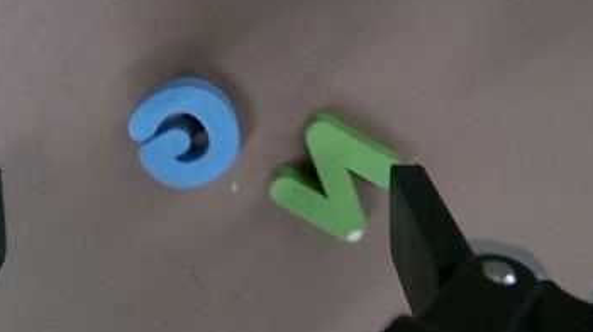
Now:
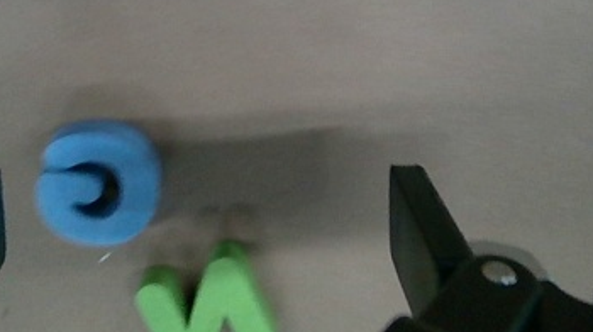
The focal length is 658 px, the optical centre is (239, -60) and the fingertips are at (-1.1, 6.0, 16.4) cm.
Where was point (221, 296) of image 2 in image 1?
[333, 155]
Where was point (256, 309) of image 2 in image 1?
[367, 147]
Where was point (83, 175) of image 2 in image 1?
[170, 131]
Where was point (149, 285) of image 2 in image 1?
[275, 182]
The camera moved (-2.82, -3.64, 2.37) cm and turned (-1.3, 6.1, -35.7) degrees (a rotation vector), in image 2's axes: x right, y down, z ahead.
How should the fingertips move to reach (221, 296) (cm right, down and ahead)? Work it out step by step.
In image 1: (333, 155)
Lens distortion: small
Corrected for the turn = (333, 155) rotated by (1.3, -6.1, 35.7) degrees = (129, 133)
Shift in y = 133 − 296 = -163 px
Pixels from centre = 133 − (-60) = 193 px
Depth = (focal length × move down − pixels from centre × move ahead) / shift = (658 × (-3.64) − 193 × 2.37) / (-163) = (-2395.12 − 457.41) / (-163) = -2852.53 / (-163) = 17.5 cm
Right of the camera = (x − centre x) × depth / focal length = (221 − 239) × 17.5 / 658 = -0.5 cm
Down from the camera = (y − centre y) × depth / focal length = (296 − (-60)) × 17.5 / 658 = 9.5 cm
Offset = (right, down, depth) − fingertips = (-0.5, 9.5, 17.5) − (-1.1, 6.0, 16.4) = (0.6, 3.5, 1.1) cm
Between the fingers? no
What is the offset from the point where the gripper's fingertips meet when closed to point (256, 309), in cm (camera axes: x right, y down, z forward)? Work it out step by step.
In image 1: (367, 147)
Lens distortion: small
Corrected for the turn = (367, 147) rotated by (1.3, -6.1, 35.7) degrees = (161, 145)
Shift in y = 145 − 309 = -164 px
Pixels from centre = 145 − (-60) = 205 px
Depth = (focal length × move down − pixels from centre × move ahead) / shift = (658 × (-3.64) − 205 × 2.37) / (-164) = (-2395.12 − 485.85) / (-164) = -2880.97 / (-164) = 17.6 cm
Right of the camera = (x − centre x) × depth / focal length = (256 − 239) × 17.6 / 658 = 0.5 cm
Down from the camera = (y − centre y) × depth / focal length = (309 − (-60)) × 17.6 / 658 = 9.9 cm
Offset = (right, down, depth) − fingertips = (0.5, 9.9, 17.6) − (-1.1, 6.0, 16.4) = (1.6, 3.9, 1.2) cm
Between the fingers? no
